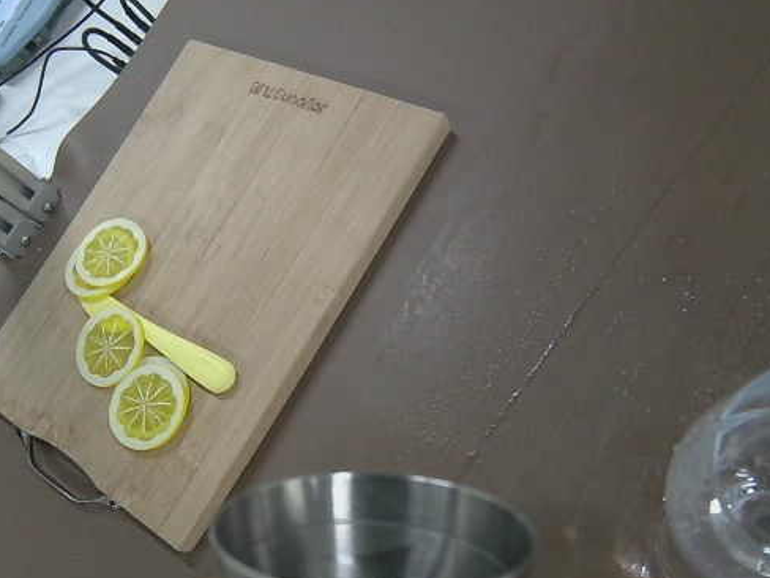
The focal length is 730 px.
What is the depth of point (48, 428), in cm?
51.8
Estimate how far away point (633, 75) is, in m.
0.453
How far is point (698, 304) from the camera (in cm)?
39.8
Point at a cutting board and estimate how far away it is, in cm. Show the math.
Location: (267, 177)
Endpoints: (78, 467), (322, 77)
Size in the image = sqrt((322 - 78)**2 + (467 - 77)**2) = 460 px
Physical size ~ 32.2 cm
Depth = focal length * physical size / size in the image = 730 * 32.2 / 460 = 51.1 cm
